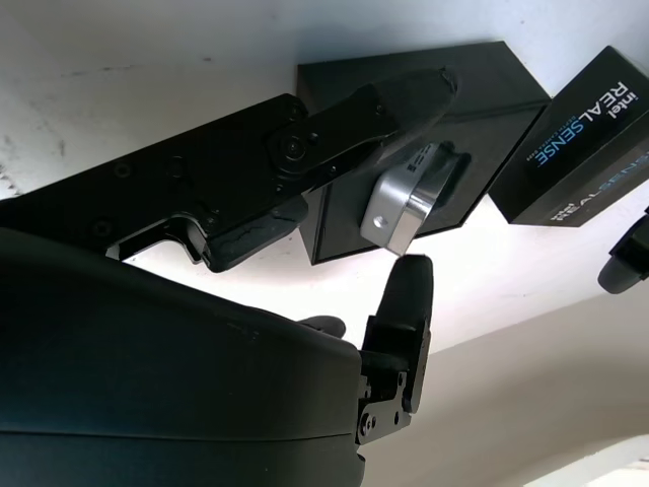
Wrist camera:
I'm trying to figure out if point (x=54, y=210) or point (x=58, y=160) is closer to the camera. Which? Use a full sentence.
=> Measured from the camera, the closer of point (x=54, y=210) and point (x=58, y=160) is point (x=54, y=210).
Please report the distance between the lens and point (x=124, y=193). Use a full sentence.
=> In camera coordinates, point (x=124, y=193) has a depth of 2.9 inches.
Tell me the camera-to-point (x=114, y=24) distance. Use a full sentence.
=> Point (x=114, y=24) sits 4.5 inches from the camera.
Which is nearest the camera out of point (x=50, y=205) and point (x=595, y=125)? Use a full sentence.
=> Weighing point (x=50, y=205) against point (x=595, y=125) for camera distance, the nearer is point (x=50, y=205).
